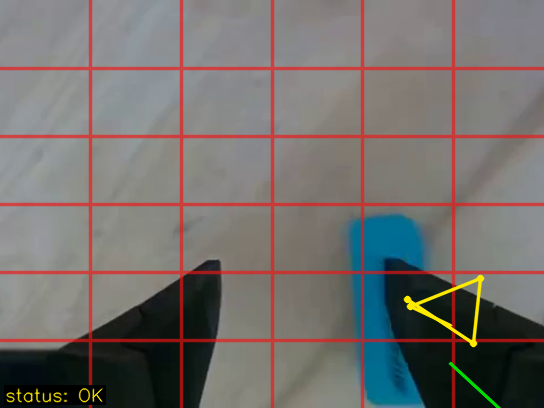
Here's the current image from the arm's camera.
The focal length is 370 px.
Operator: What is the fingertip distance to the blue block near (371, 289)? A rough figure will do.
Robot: 1 inch
